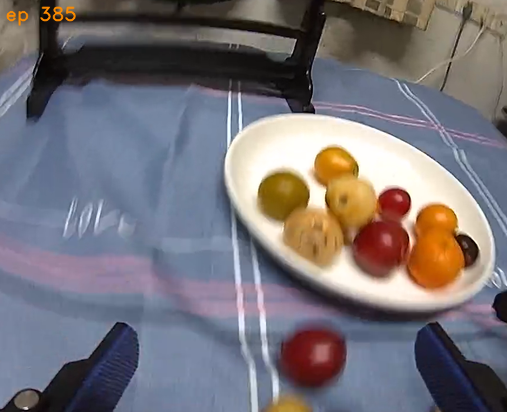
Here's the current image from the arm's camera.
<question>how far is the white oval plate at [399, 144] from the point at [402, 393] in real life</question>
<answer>approximately 28.5 centimetres</answer>
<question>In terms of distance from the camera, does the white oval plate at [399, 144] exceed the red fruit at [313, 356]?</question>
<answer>yes</answer>
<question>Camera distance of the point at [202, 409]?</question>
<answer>approximately 17.1 centimetres</answer>
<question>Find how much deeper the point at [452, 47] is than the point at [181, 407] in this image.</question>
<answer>approximately 86.9 centimetres</answer>
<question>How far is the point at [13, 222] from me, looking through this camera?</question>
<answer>approximately 23.8 centimetres</answer>
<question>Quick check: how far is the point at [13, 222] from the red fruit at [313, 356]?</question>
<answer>approximately 23.8 centimetres</answer>
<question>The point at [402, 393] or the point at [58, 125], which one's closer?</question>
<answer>the point at [402, 393]</answer>
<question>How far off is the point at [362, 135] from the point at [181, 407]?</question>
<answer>approximately 33.6 centimetres</answer>
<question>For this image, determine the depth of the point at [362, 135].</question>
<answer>approximately 39.6 centimetres</answer>
